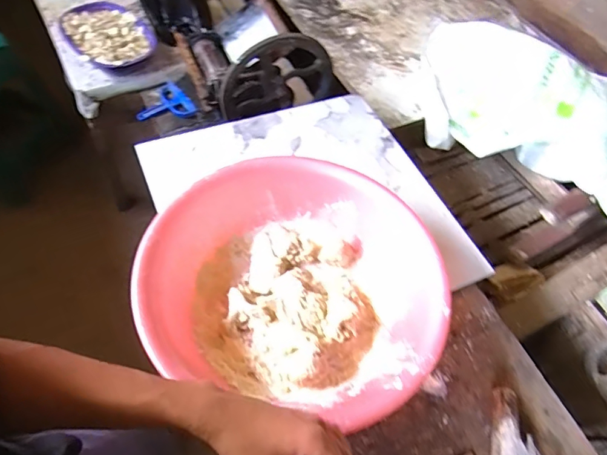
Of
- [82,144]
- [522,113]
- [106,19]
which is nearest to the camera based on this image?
[522,113]

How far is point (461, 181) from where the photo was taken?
56.67 inches

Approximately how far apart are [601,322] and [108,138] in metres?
1.72

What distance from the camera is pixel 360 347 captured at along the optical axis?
2.214 feet

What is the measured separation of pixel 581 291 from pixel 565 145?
1.229 ft

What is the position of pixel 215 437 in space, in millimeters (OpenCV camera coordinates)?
(-73, 173, 373)

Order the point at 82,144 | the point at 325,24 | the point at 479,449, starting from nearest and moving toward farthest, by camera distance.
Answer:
the point at 479,449 → the point at 325,24 → the point at 82,144

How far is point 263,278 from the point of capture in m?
0.70

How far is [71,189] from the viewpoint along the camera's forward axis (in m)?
1.85

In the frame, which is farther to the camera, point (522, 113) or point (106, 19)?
point (106, 19)

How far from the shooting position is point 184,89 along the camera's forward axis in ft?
4.20

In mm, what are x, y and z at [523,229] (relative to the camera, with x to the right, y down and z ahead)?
(659, 5, 1359)

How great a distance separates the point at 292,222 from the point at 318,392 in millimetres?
287

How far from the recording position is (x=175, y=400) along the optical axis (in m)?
0.38

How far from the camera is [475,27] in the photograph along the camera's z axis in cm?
132.0

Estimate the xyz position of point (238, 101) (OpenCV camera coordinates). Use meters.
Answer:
(-0.143, -0.278, 1.003)

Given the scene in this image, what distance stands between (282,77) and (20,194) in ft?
4.55

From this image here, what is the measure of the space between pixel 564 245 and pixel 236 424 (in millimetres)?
1255

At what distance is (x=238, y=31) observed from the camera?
1.08 metres

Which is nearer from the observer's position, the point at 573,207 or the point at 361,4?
the point at 573,207

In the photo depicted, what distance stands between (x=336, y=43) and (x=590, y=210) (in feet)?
2.97

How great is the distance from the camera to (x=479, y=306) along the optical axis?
759 millimetres

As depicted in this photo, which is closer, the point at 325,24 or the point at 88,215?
the point at 325,24
